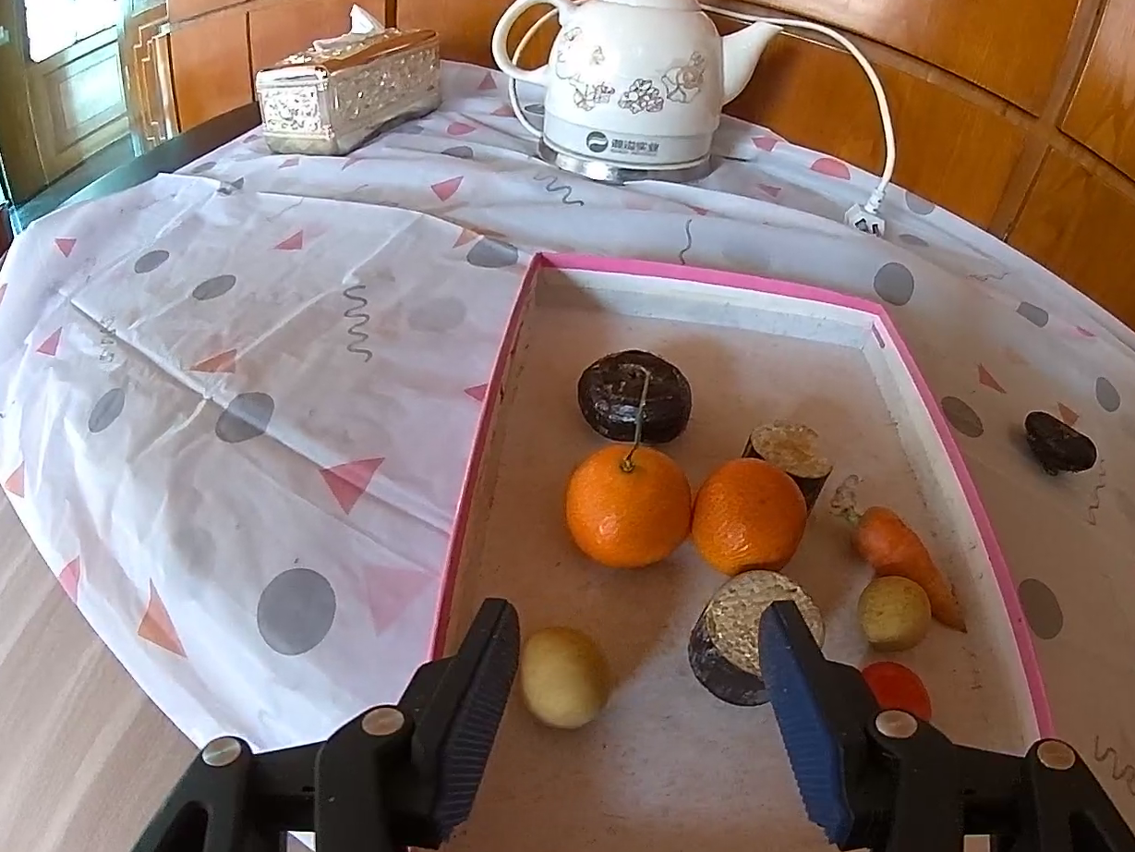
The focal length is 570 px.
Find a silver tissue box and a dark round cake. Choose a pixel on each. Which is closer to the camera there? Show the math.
Silver tissue box: at (351, 89), depth ≈ 38.8 cm
Dark round cake: at (634, 394), depth ≈ 21.3 cm
Compare the depths: 21.3 < 38.8
Closer: dark round cake
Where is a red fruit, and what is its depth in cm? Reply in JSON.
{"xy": [896, 687], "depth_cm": 14.9}
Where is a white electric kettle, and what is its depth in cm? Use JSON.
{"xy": [637, 82], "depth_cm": 35.3}
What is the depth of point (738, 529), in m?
0.169
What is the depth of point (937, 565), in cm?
20.5
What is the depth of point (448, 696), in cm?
7.9
